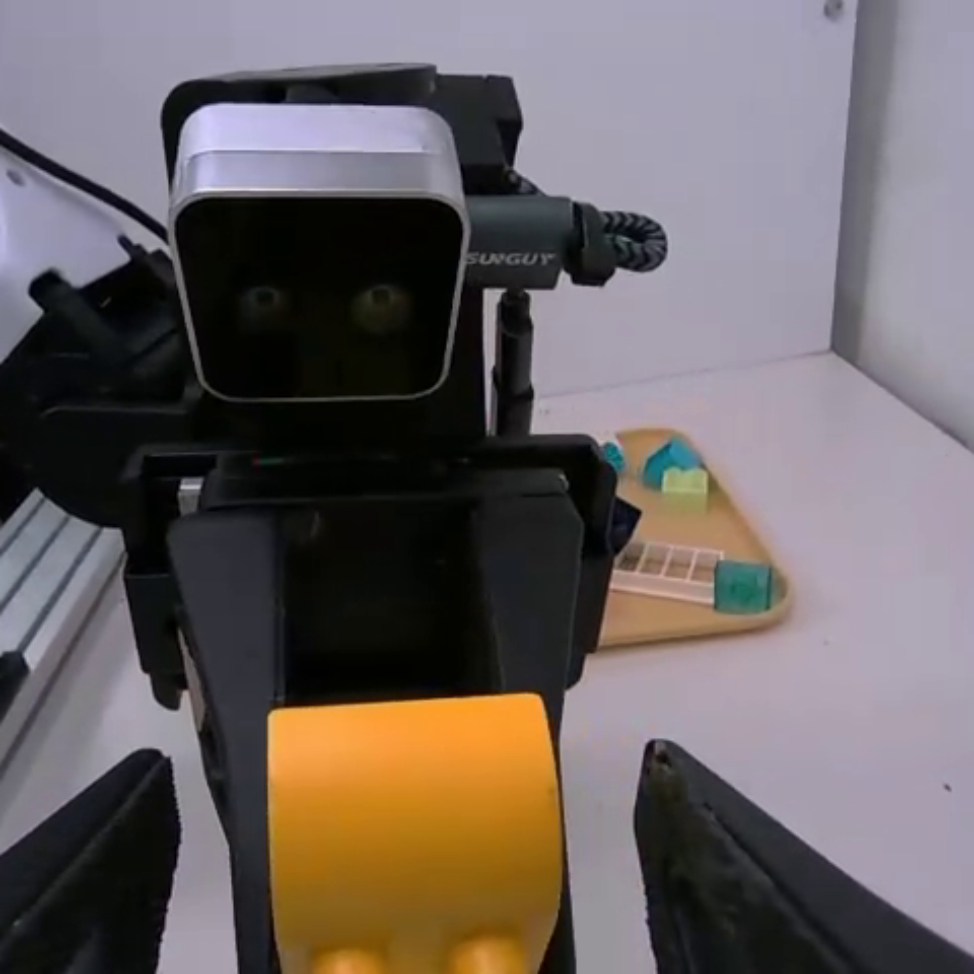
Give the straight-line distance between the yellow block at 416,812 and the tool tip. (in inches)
0.4 inches
